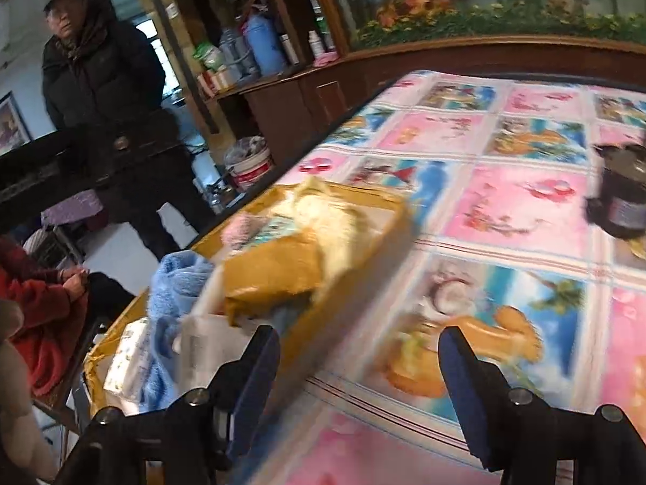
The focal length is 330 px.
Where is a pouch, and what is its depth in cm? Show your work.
Pixel: (277, 272)
Edge pixels: (221, 292), (322, 261)
Apparent size = √((322 − 221)² + (292 − 261)²) = 106 px
Physical size ≈ 7.1 cm
Depth = focal length × physical size ÷ apparent size = 330 × 7.1 ÷ 106 = 22.1 cm
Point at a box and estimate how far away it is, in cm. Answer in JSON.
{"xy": [357, 269], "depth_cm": 21.7}
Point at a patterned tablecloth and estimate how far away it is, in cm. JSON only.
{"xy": [497, 215], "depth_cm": 27.5}
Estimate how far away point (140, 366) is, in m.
0.21
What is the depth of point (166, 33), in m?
1.59
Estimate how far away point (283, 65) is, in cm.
152.1
